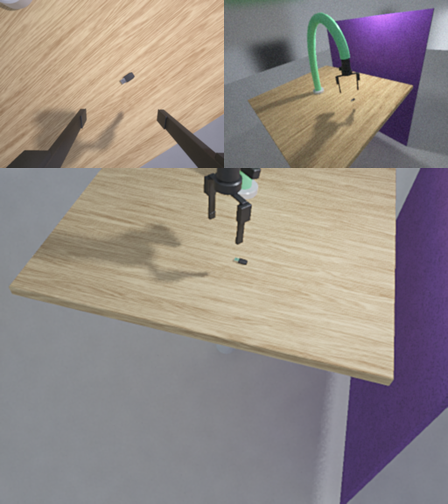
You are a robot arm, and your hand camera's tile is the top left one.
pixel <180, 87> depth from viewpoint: 8.9in
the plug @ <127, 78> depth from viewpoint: 8.4in
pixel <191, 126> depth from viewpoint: 9.8in
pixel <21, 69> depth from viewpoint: 8.5in
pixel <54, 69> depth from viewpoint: 8.5in
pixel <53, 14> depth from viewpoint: 7.7in
